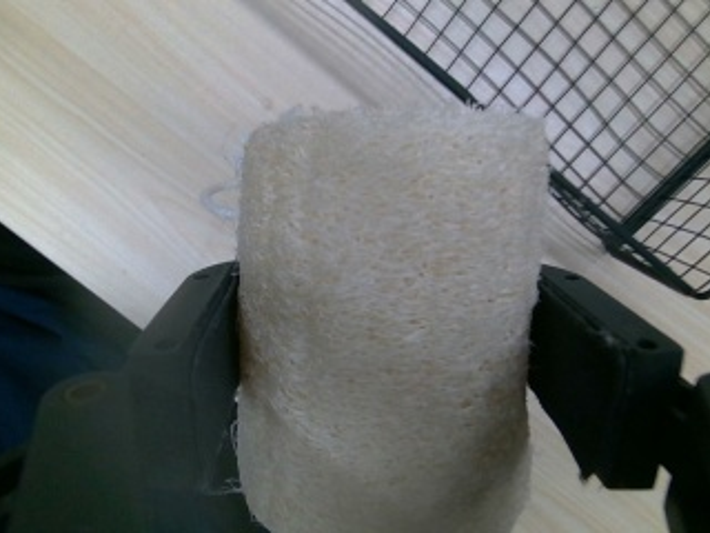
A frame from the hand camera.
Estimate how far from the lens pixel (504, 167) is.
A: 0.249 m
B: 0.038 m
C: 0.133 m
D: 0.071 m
D
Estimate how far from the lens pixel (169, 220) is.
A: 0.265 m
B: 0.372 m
A
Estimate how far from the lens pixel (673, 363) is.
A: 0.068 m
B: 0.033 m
A
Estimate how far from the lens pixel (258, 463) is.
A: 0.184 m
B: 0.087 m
B
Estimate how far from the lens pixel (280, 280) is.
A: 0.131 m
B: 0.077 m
B
